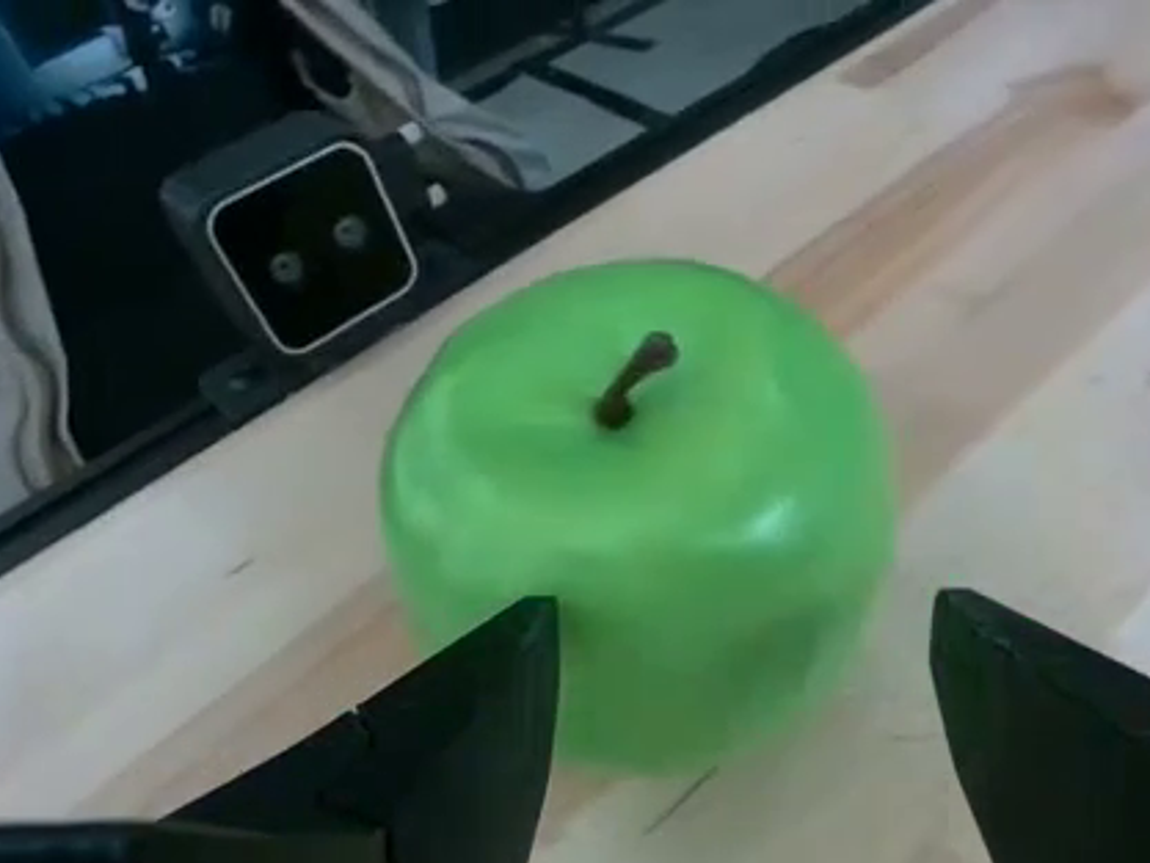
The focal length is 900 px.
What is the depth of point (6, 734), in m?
0.180
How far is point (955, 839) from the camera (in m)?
0.147
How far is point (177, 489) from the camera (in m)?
0.218
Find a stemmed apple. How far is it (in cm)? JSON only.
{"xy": [638, 511], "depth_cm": 11.3}
